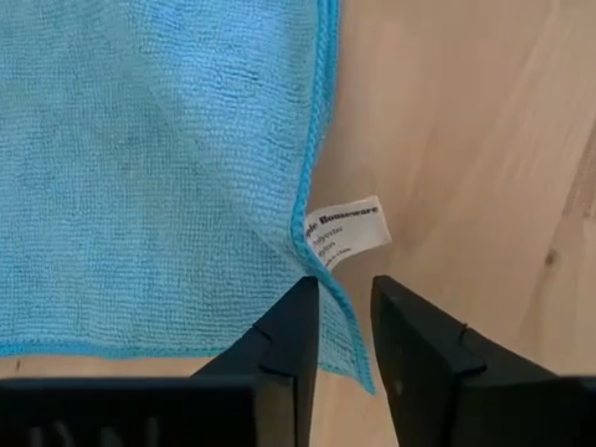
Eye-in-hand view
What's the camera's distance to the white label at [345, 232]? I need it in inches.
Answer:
around 5.3 inches
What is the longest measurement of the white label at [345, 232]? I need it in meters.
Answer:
around 0.028 meters
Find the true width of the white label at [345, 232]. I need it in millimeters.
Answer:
around 18 millimeters
